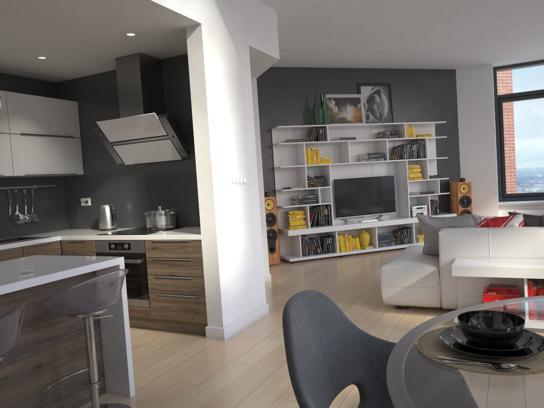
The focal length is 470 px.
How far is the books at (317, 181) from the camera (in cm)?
735.8
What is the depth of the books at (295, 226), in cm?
729.3
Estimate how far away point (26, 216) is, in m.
4.780
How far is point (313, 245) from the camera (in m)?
7.246
